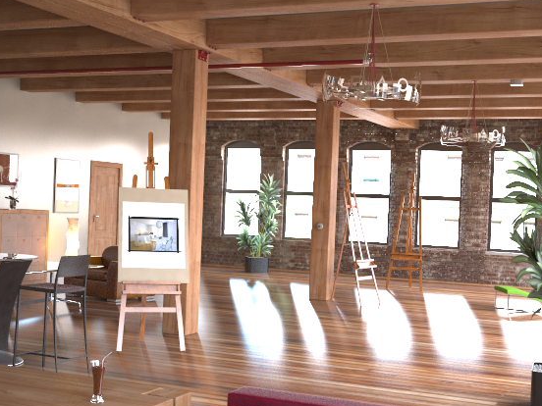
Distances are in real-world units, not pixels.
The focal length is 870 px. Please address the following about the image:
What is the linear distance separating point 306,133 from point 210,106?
11.1 ft

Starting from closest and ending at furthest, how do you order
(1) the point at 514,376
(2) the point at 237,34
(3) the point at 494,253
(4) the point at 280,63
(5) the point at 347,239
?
(1) the point at 514,376 → (2) the point at 237,34 → (4) the point at 280,63 → (3) the point at 494,253 → (5) the point at 347,239

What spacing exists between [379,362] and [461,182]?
390 inches

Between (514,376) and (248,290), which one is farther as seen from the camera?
(248,290)

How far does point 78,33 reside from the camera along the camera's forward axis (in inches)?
391

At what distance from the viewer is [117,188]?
1663cm

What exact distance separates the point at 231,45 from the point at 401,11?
6.18 feet

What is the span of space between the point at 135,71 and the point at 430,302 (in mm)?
6093

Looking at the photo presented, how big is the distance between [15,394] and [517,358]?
6113 mm

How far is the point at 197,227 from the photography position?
31.1 feet

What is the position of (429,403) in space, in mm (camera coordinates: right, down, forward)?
(1194, 1514, 6554)

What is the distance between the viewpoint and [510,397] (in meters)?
6.89

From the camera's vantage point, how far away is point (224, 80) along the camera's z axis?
40.9 feet

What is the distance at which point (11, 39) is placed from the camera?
1033 centimetres

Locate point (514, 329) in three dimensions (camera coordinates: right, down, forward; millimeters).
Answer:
(3072, 1590, 10984)

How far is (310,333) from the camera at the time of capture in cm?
985

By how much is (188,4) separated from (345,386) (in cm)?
357

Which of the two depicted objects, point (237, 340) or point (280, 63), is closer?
point (237, 340)

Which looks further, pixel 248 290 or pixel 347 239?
pixel 347 239

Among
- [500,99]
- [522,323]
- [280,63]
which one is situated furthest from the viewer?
[500,99]

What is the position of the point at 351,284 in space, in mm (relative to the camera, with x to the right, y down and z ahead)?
(1492, 1531, 16235)

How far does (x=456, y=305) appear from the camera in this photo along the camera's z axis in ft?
44.1

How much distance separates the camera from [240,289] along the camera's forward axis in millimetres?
14488
